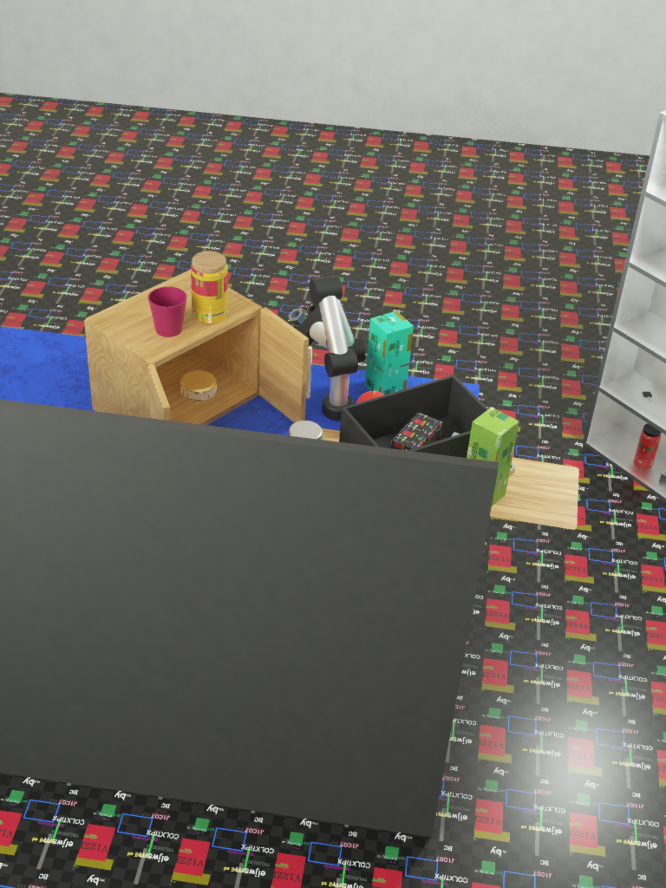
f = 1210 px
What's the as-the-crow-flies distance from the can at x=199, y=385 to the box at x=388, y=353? Approx. 0.45 m.
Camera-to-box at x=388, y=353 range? Approx. 2.86 m.
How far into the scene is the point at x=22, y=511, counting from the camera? Approx. 2.28 m.
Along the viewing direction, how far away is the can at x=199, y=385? Approx. 2.87 m.
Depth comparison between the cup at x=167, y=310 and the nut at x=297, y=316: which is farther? The nut.
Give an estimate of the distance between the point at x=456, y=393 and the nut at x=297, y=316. Approx. 0.47 m.
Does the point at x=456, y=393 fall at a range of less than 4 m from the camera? Yes.
